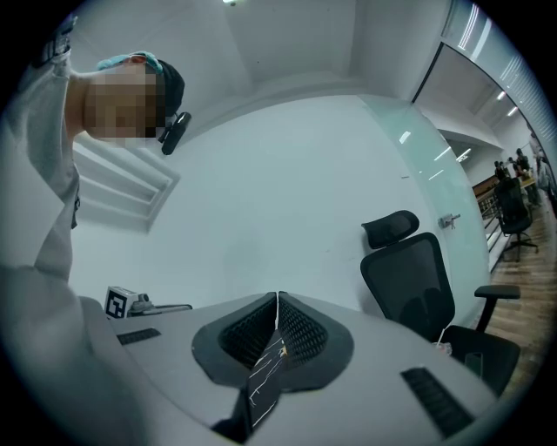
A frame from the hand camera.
depth at the spot at pixel x=204, y=175: 98.3 cm
depth reading for the spot at pixel x=261, y=280: 75.4 cm
distance between the spot at pixel x=379, y=199 and the spot at pixel x=261, y=280: 92.2 cm
measured depth of the spot at pixel x=258, y=202: 85.9 cm
the spot at pixel x=379, y=199 depth value: 74.4 cm
